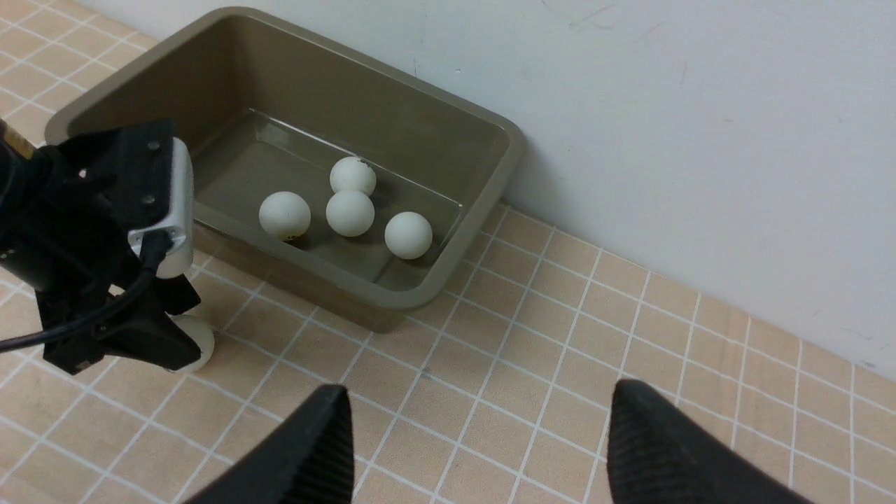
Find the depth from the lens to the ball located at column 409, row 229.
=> 20.7 in.
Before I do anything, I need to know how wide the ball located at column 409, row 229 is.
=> Probably around 1.6 in.
